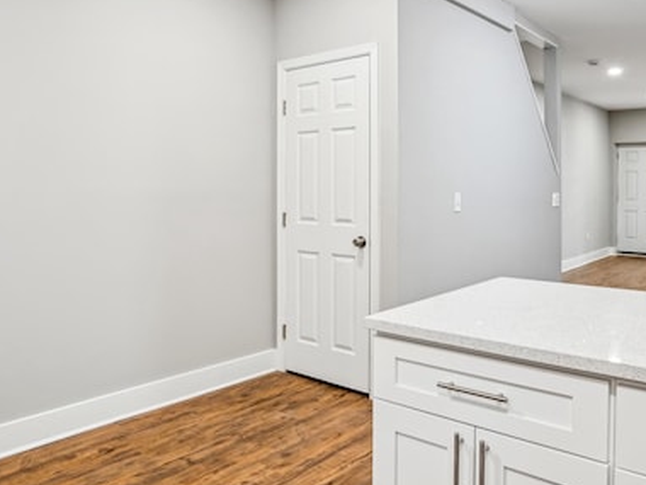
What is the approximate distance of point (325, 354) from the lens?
12.5 feet

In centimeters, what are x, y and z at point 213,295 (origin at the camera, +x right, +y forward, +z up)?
(-68, 364, -32)

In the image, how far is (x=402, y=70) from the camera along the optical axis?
340 centimetres

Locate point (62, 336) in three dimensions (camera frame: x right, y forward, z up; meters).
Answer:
(-1.29, 2.91, -0.46)

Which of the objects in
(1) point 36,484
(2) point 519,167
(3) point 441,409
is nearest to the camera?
(3) point 441,409

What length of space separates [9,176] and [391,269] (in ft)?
6.71

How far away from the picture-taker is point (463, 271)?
4.05 meters

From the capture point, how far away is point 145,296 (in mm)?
3268

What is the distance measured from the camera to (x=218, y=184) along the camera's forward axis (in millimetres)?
3646

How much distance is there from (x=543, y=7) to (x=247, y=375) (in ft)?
11.8

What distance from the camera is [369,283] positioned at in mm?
3549

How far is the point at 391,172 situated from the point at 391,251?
45 cm

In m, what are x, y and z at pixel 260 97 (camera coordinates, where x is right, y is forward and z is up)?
(-0.41, 3.89, 0.96)

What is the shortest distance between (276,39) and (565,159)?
6006mm

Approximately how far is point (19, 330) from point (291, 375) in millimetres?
1777

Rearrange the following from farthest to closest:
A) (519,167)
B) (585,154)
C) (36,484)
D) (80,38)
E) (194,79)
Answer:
(585,154) > (519,167) > (194,79) > (80,38) > (36,484)

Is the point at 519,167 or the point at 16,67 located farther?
the point at 519,167

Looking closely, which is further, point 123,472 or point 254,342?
point 254,342

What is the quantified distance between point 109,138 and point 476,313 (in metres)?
2.21

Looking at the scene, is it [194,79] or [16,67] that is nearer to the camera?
[16,67]

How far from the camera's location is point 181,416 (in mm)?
3223

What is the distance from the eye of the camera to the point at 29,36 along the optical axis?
271 cm

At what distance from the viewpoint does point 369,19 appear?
11.3ft
